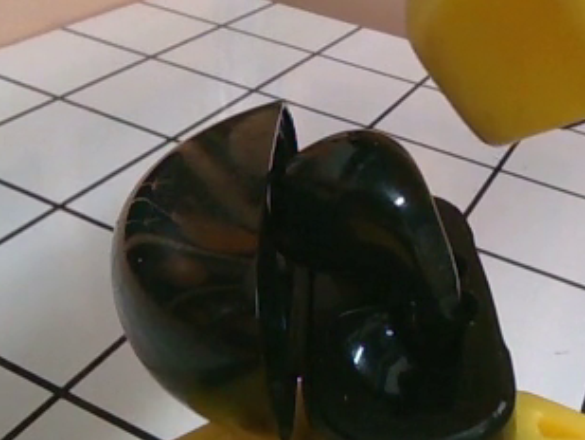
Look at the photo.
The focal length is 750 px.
the spot at (468,313) distance from lens = 0.07m
the open black case near (334,348) depth (from camera) = 0.07m
nearer the camera, the spot at (576,249) or the spot at (415,287) = The spot at (415,287)
est. distance the spot at (131,230) to the open black case near (334,348) = 0.02m
the spot at (131,230) depth (from camera) = 0.07m
distance to the spot at (16,198) minus distance to the spot at (184,217) = 0.38m
camera depth of the spot at (502,18) = 0.07m
